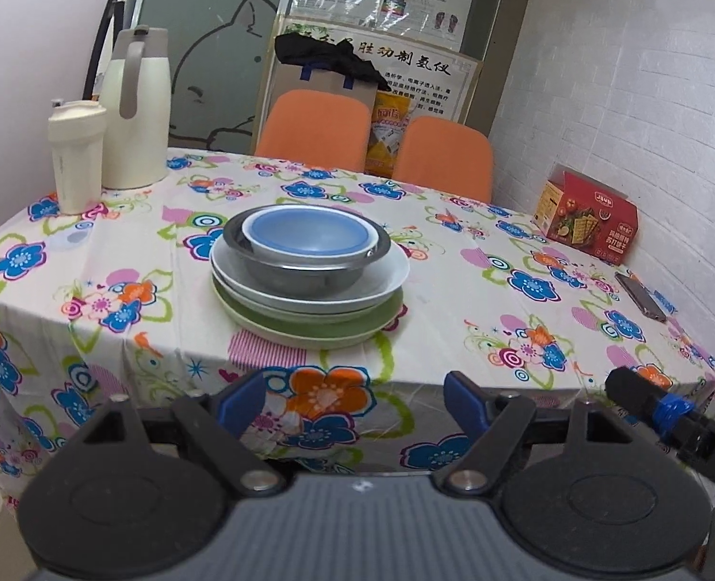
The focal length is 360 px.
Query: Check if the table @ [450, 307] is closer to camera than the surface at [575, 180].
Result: yep
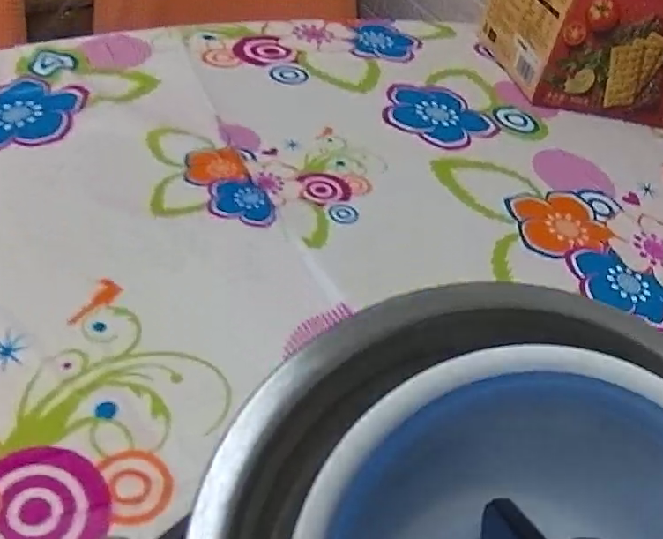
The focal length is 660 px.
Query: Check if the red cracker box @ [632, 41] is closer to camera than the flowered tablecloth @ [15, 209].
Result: nope
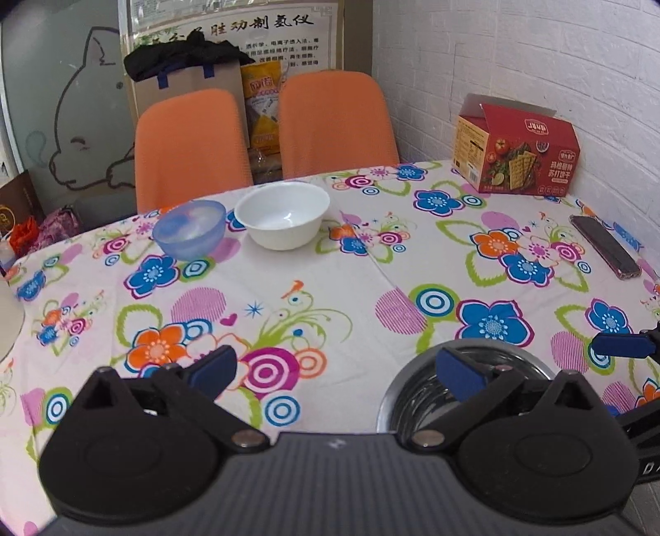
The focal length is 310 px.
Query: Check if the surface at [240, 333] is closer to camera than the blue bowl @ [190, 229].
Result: yep
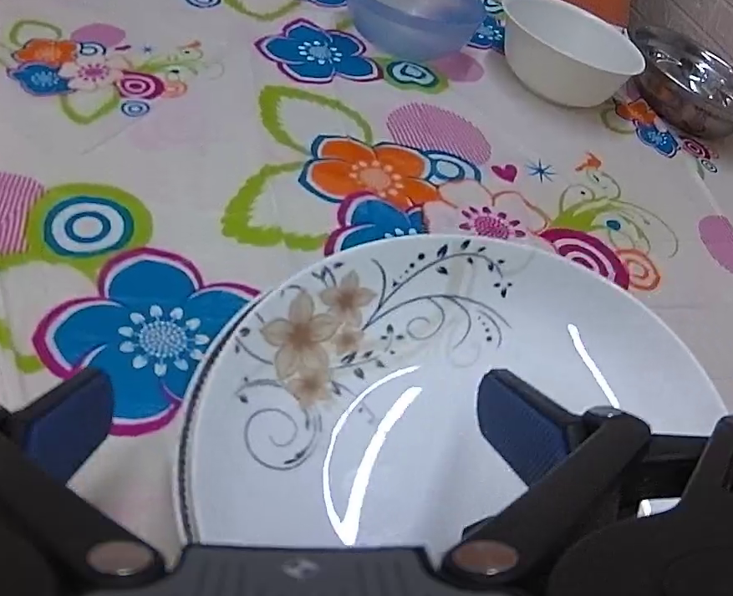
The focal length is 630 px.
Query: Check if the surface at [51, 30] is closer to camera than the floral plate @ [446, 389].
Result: nope
